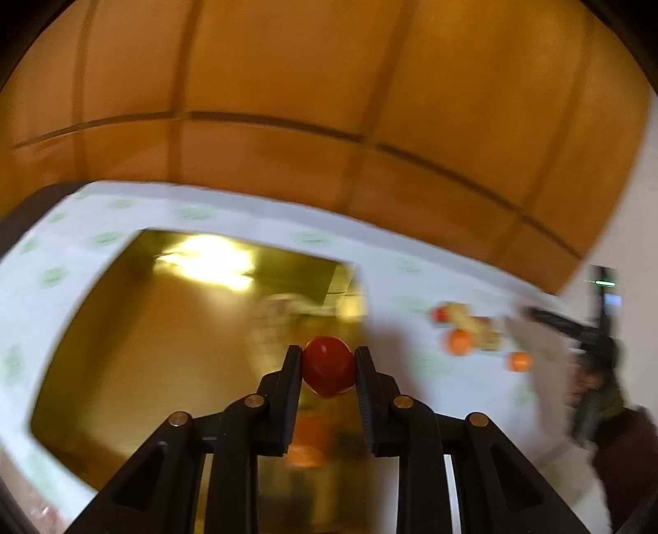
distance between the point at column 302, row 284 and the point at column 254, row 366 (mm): 122
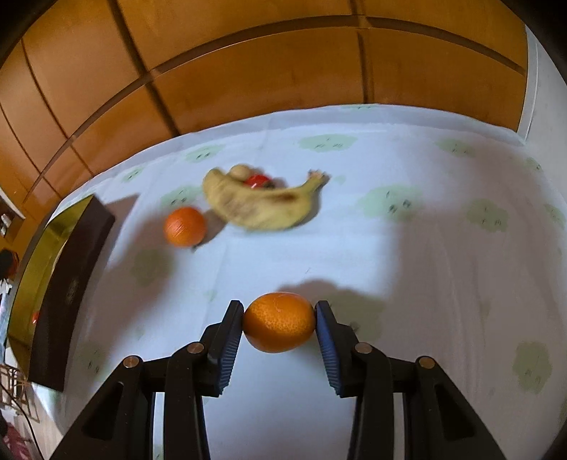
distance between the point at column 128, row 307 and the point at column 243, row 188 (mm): 158
